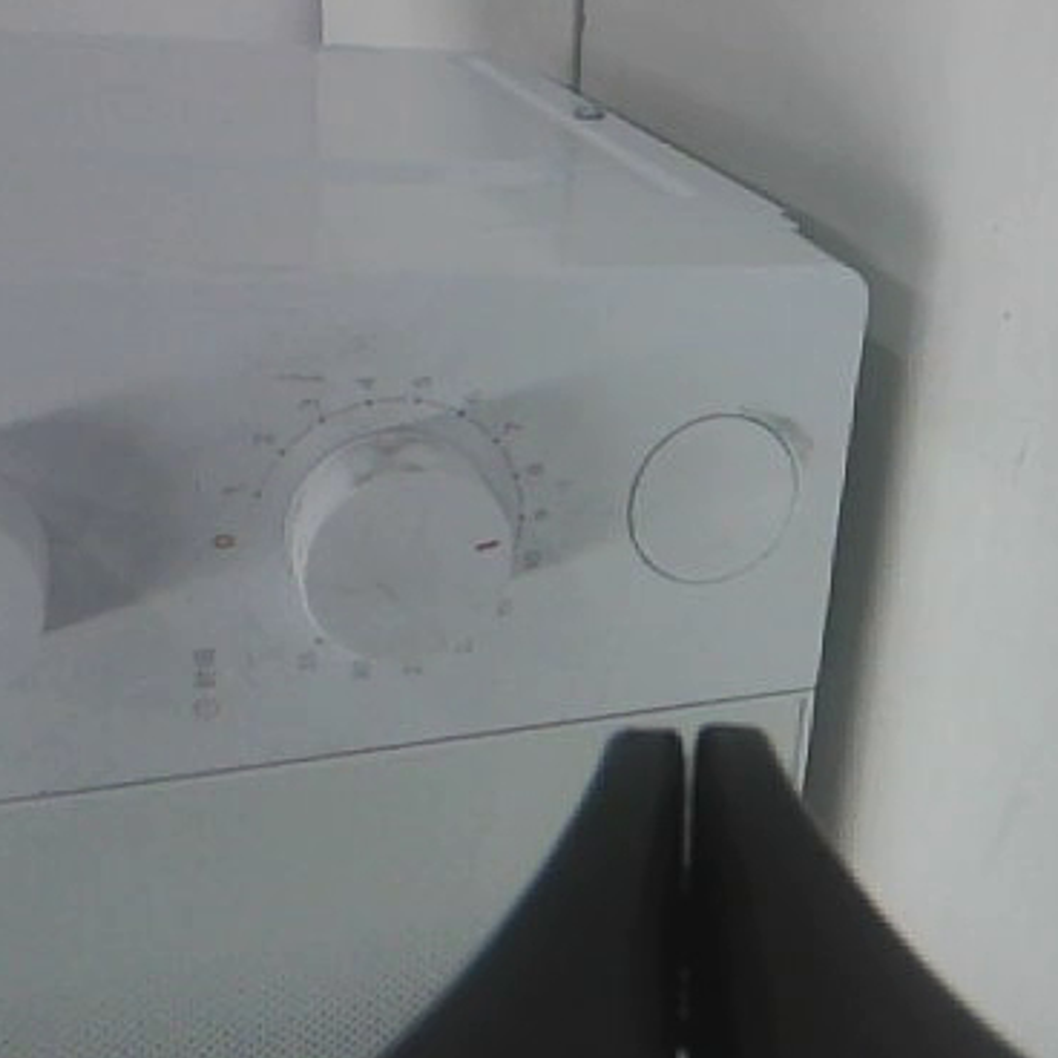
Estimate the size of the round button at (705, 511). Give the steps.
True span ≈ 3.5 cm
Edges: (672, 578), (751, 421)
Apparent span = sqrt((751 - 672)^2 + (578 - 421)^2) = 176 px
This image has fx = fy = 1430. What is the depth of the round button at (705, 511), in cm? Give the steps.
Depth = focal length * true span / apparent span = 1430 * 3.5 / 176 = 28.4 cm
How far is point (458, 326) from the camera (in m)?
0.249
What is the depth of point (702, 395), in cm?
27.1
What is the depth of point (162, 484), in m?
0.241
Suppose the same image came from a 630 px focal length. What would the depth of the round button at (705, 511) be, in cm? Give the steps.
Depth = focal length * true span / apparent span = 630 * 3.5 / 176 = 12.5 cm
